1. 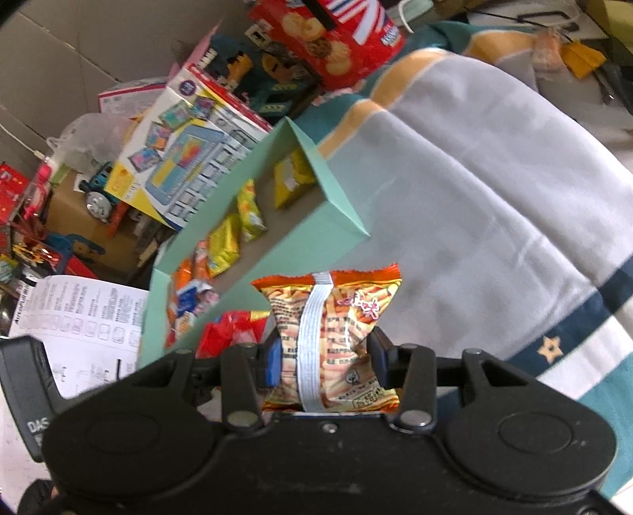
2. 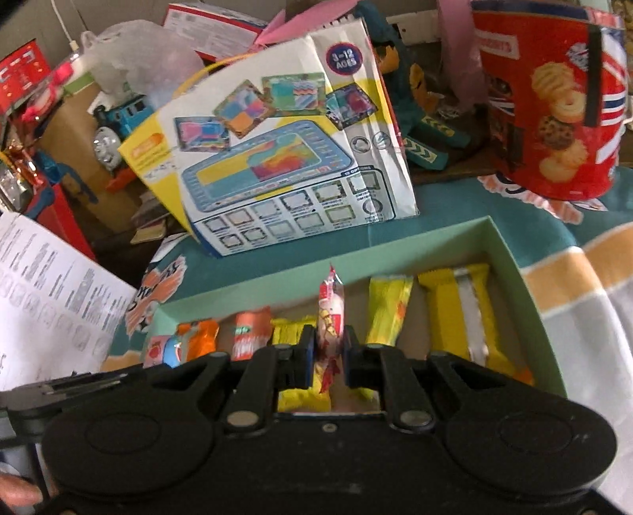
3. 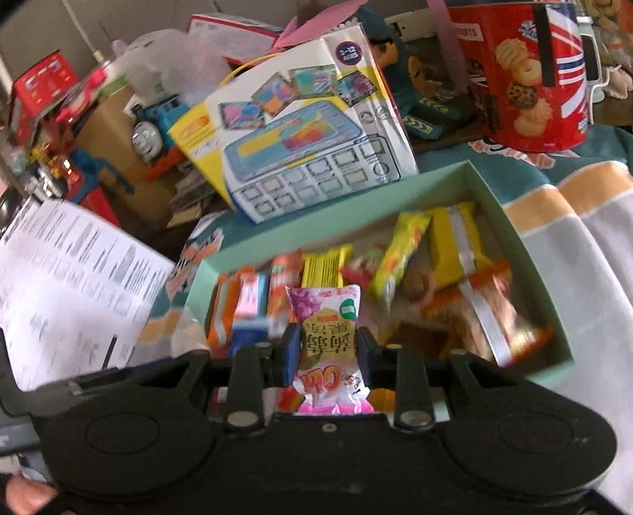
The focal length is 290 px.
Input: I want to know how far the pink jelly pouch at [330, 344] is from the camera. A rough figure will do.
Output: Approximately 5 inches.
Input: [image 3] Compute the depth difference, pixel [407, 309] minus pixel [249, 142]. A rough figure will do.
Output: Approximately -4 inches.
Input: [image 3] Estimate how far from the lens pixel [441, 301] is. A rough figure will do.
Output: Approximately 9 inches.
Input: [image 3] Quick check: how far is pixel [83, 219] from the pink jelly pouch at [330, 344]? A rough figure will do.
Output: Approximately 26 inches.
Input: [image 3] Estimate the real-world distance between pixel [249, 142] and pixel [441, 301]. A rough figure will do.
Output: Approximately 13 inches.
